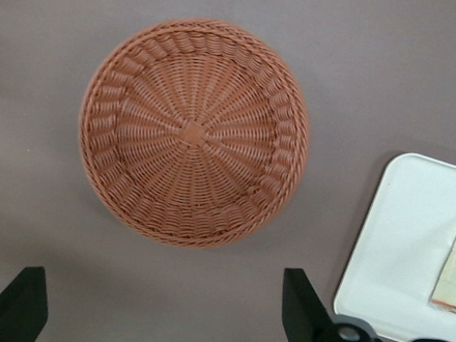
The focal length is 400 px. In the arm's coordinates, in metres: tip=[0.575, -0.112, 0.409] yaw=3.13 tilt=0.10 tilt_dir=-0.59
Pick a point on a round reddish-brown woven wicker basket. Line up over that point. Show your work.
Round reddish-brown woven wicker basket: at (193, 116)
Spot straight below the gripper: (211, 151)
Gap right in the picture ≈ -0.024 m
Gap up in the picture ≈ 0.048 m
Picture right, in the arm's axes = (cos(yaw), sin(yaw)) = (cos(3.13), sin(3.13)) = (-1.000, 0.012)
Picture up, in the arm's axes = (-sin(yaw), cos(yaw)) = (-0.012, -1.000)
Move = gap right × picture right + gap up × picture up = -0.024 × (-1.000, 0.012) + 0.048 × (-0.012, -1.000) = (0.023, -0.048) m
Goal = tip + move = (0.575, -0.112) + (0.023, -0.048) = (0.598, -0.160) m
Distance to move = √(0.023² + (-0.048)²) = 0.053 m
Lined up before the move (within 0.02 m)? 0.053 ≥ 0.02, so no
